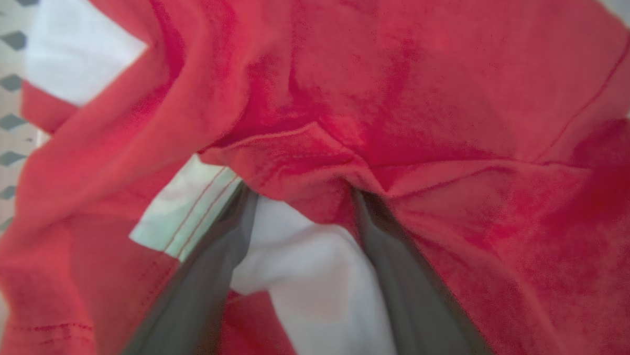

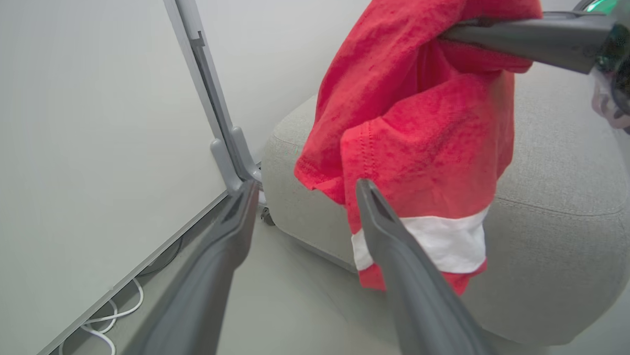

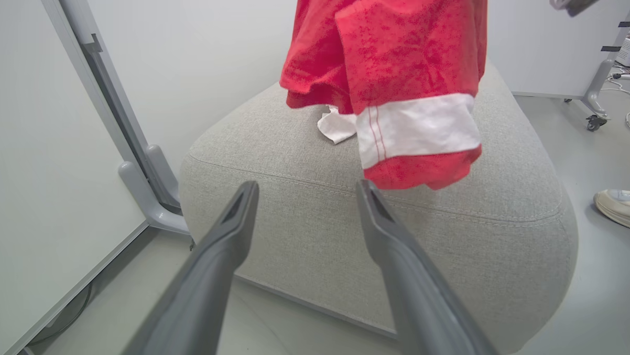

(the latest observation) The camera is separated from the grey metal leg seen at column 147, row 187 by 64 cm.
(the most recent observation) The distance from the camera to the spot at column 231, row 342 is 49 cm.
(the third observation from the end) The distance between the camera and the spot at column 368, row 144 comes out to 9 cm.
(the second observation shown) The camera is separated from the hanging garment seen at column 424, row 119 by 14 cm.
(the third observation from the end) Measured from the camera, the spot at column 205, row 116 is 9 cm away.
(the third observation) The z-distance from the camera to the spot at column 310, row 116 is 40 cm.
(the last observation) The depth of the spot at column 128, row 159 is 59 cm.
